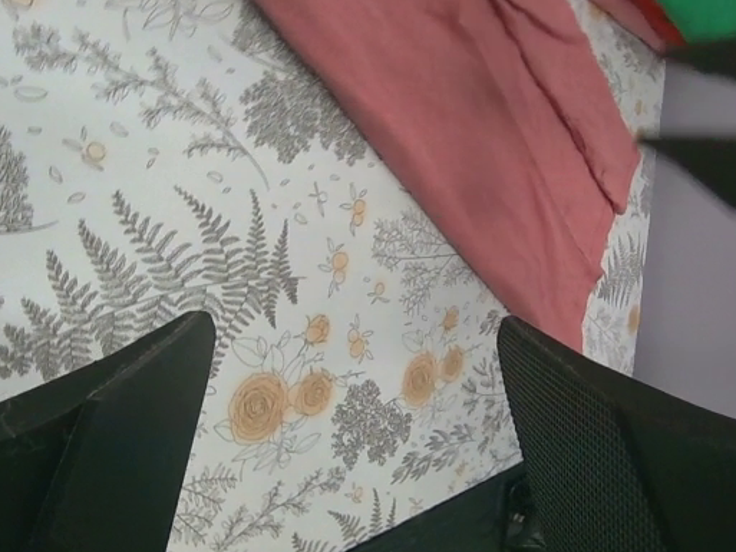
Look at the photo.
The z-distance from the camera to the surface at (106,519) is 0.088 m.
Going straight from the surface at (106,519) to the surface at (511,330) covers 0.092 m.
Between the surface at (284,45) and the surface at (581,204), the nearer to the camera turns out to be the surface at (284,45).
The distance from the camera to the surface at (406,450) minus the distance to the surface at (511,330) comes out to 0.286 m.
The camera sees the surface at (409,549) at a depth of 0.439 m.
The depth at the surface at (530,33) is 0.465 m.
